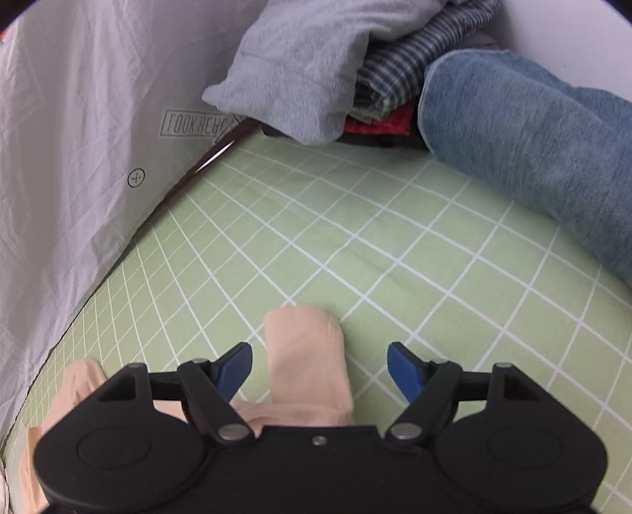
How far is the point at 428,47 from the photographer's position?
167mm

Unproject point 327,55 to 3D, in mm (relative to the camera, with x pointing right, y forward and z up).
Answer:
(3, 160, 149)

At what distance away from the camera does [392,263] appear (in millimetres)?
215

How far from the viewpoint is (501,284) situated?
0.570 feet

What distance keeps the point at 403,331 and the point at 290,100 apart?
0.627 feet

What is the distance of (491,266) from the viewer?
18.3cm

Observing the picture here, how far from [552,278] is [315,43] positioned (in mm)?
235

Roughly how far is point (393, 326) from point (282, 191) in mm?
202

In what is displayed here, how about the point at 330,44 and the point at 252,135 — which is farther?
the point at 252,135

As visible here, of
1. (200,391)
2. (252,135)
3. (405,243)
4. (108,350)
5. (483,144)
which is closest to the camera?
(200,391)

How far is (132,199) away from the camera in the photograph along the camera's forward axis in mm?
348

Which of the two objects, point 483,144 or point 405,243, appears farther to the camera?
point 405,243

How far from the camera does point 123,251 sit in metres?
0.40

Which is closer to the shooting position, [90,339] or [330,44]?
[330,44]

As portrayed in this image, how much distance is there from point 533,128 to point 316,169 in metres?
0.24

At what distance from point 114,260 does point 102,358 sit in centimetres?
16.7

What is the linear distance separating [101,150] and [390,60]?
37.4cm

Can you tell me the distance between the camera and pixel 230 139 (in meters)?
0.45

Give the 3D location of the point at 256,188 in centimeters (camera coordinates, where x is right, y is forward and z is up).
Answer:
(-8.1, 34.1, 10.4)

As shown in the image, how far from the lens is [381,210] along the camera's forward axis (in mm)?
248

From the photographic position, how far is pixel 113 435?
4.4 cm

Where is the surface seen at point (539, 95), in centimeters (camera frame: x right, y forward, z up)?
(13.5, 12.0, 11.2)

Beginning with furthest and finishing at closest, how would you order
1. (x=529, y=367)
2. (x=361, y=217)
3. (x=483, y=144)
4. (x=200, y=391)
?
(x=361, y=217) > (x=483, y=144) > (x=529, y=367) > (x=200, y=391)
